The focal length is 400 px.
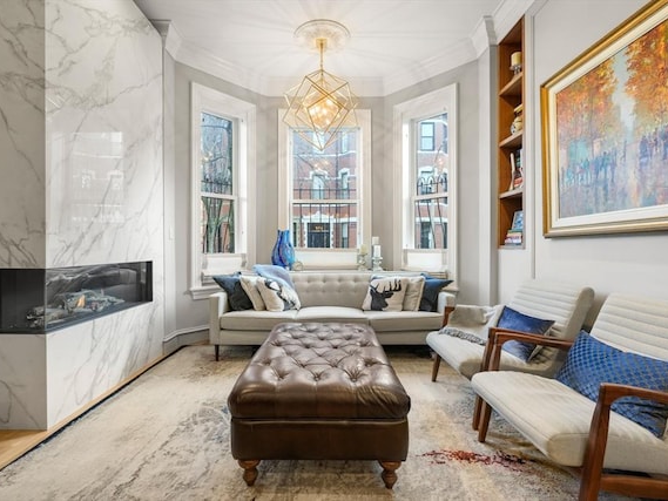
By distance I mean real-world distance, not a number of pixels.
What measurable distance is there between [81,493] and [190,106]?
140 inches

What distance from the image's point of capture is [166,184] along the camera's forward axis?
12.5ft

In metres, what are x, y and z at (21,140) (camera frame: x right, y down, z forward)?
(-1.78, -0.63, 2.26)

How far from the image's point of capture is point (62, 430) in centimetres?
224

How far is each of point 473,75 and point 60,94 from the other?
355cm

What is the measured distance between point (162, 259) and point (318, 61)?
2706 mm

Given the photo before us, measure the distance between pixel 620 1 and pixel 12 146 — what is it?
3.43m

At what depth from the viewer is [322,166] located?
4.98m

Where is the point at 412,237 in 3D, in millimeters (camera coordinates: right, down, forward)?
(927, -153, 4788)

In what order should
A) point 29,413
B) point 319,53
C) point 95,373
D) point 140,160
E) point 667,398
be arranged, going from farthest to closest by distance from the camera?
point 319,53, point 140,160, point 95,373, point 29,413, point 667,398

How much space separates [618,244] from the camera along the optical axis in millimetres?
2255

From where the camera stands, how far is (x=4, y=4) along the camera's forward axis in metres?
2.24

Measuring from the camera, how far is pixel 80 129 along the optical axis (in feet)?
8.42

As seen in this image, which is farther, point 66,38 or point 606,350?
point 66,38

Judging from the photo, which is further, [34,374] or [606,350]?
[34,374]

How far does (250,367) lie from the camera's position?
198 centimetres

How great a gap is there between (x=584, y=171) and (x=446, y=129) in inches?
87.5

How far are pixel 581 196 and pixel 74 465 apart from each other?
3130 mm

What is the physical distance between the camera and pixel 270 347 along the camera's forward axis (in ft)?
7.76

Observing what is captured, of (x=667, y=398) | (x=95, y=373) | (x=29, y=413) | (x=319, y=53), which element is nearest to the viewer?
(x=667, y=398)

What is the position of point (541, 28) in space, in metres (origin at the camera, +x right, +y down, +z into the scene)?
(1.53, -1.64, 3.01)

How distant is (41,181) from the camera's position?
2.28 meters
